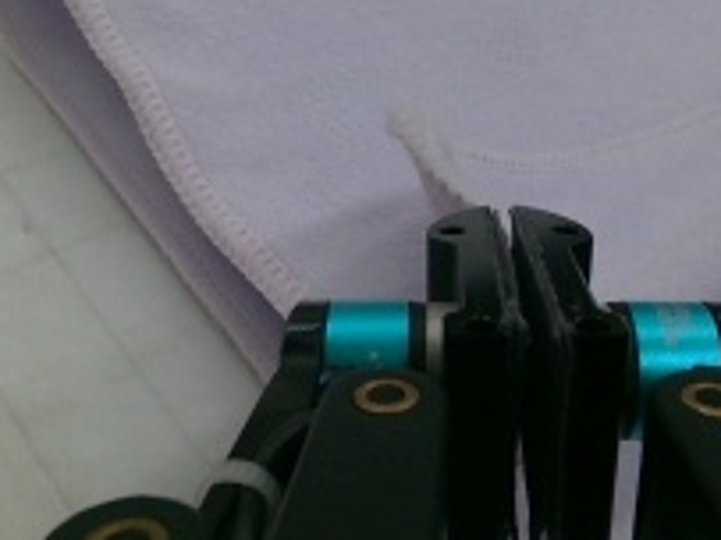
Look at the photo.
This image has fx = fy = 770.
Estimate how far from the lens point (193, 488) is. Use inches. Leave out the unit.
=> 5.1
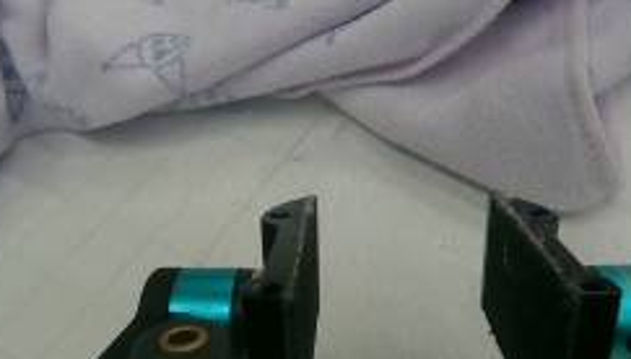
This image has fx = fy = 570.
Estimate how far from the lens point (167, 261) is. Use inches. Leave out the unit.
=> 6.6
